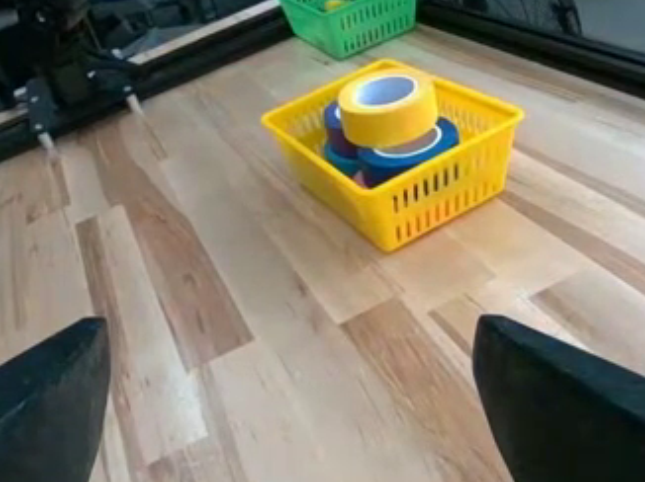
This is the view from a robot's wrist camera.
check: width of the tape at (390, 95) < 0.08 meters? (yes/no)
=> Yes.
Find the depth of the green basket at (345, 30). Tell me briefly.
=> 0.646 meters.
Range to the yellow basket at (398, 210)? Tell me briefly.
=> About 0.371 meters from the camera.
